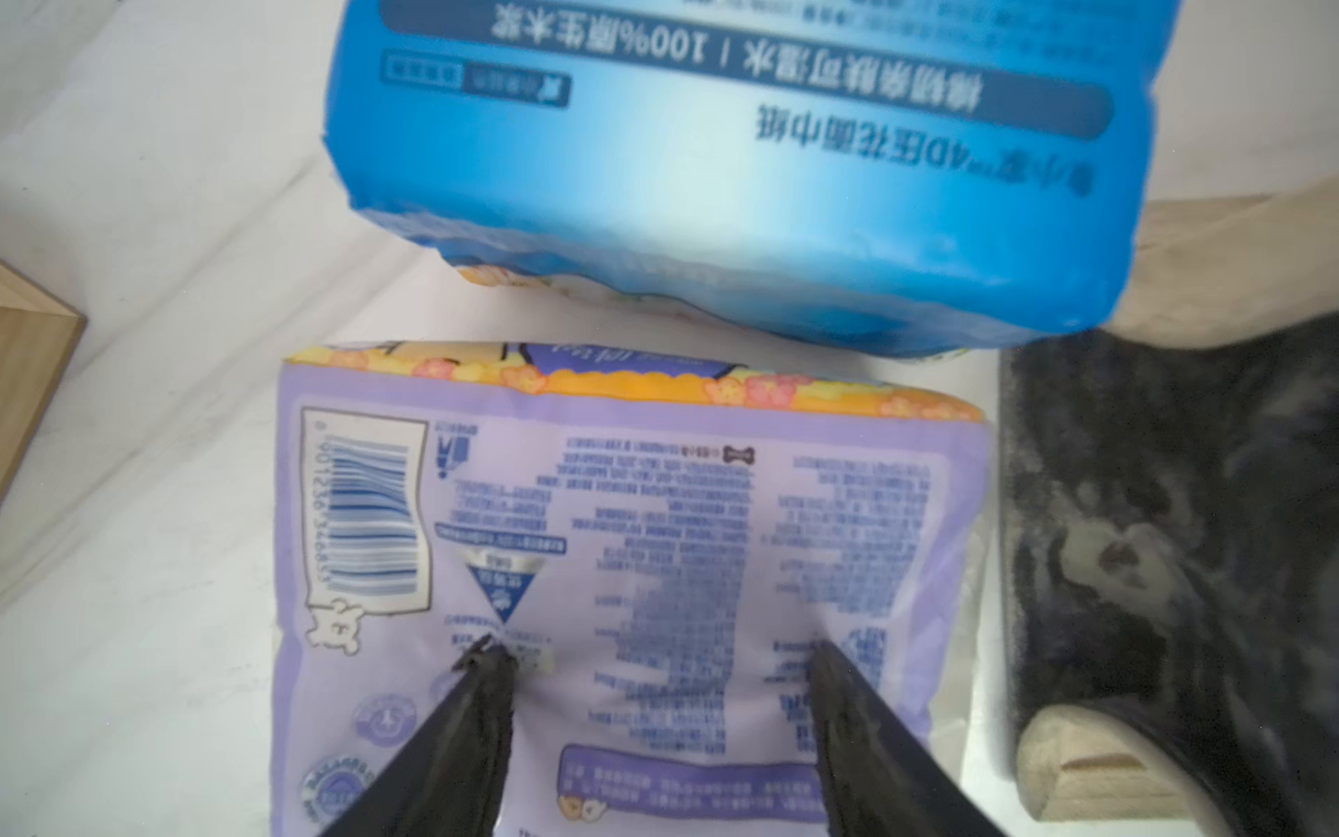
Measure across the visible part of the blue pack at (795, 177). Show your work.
True size ≈ 12.4 cm
Endpoints: (342, 177), (1145, 177)
Apparent size = 1145 − 342 = 803 px
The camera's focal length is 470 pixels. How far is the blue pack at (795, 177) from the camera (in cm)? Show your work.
Depth = focal length × true size ÷ apparent size = 470 × 12.4 ÷ 803 = 7.3 cm
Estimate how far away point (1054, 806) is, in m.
0.132
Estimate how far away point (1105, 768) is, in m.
0.132
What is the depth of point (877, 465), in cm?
8.1
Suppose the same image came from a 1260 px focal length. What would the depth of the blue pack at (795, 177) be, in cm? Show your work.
Depth = focal length × true size ÷ apparent size = 1260 × 12.4 ÷ 803 = 19.5 cm
